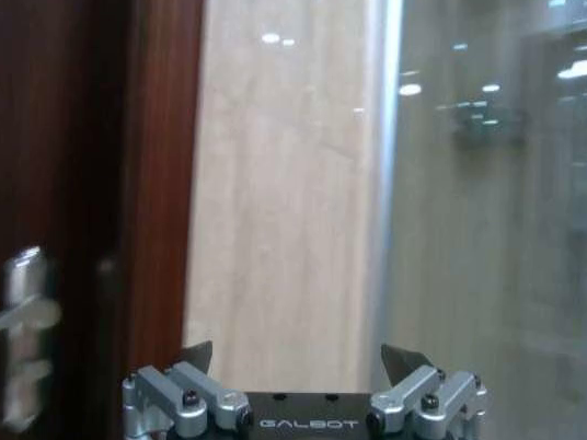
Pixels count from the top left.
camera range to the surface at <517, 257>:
66 cm
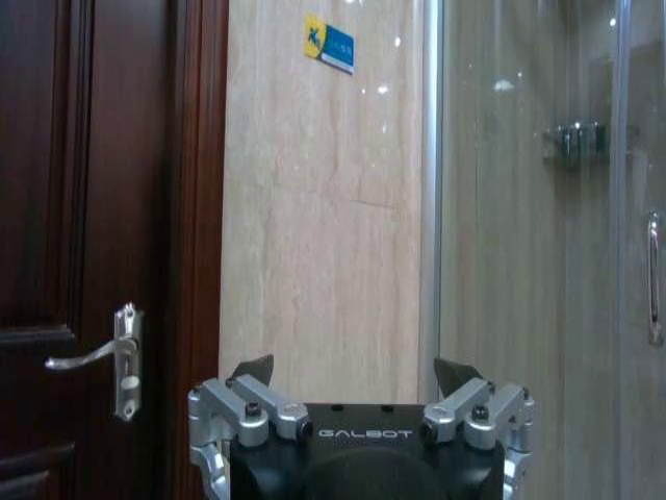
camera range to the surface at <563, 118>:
63 cm
